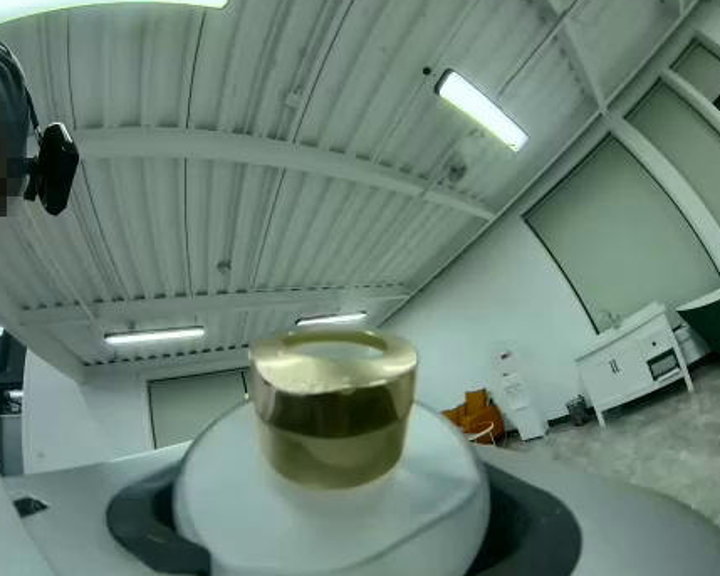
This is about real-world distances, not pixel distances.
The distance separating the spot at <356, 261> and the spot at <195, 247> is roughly 6.4 feet.
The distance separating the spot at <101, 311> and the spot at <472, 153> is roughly 14.2 feet.
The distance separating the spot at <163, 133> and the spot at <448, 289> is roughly 13.3 feet.
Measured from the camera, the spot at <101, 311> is 6.5 feet away.
